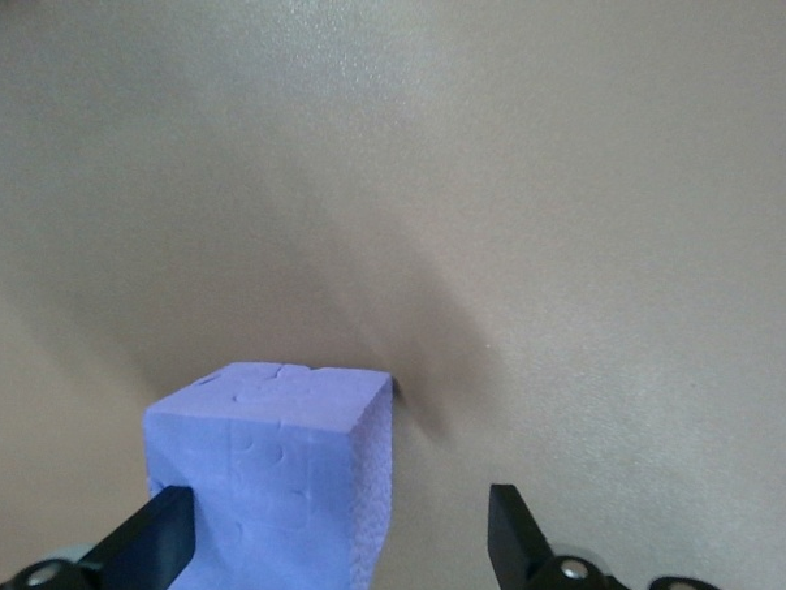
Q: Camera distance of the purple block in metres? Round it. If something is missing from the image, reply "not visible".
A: Around 0.14 meters
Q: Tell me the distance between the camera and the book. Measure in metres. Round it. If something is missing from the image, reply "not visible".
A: not visible
